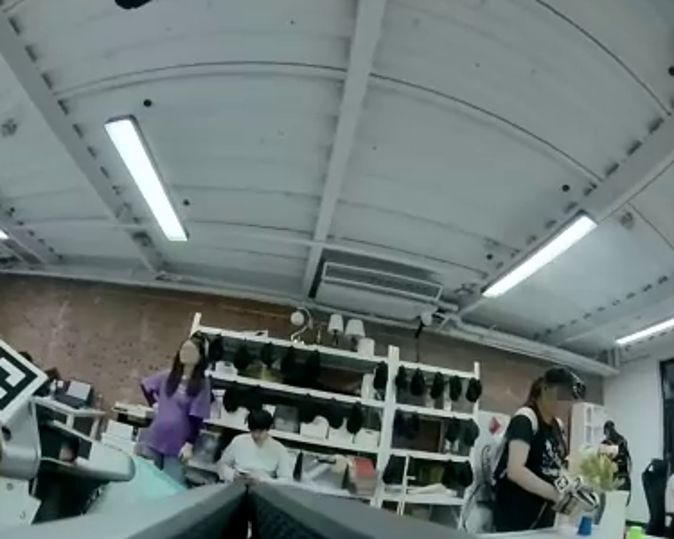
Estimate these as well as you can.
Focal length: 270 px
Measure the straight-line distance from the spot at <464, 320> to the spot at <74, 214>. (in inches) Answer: I'd say 199.9 inches.
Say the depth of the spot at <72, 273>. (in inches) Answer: Its depth is about 110.6 inches.
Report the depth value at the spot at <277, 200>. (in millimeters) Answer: 2420 millimeters or so.
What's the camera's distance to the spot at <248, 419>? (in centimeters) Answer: It's 170.7 centimeters away.
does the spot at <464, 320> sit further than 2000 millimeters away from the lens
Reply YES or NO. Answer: YES
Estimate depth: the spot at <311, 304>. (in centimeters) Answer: Its depth is about 335.7 centimeters.
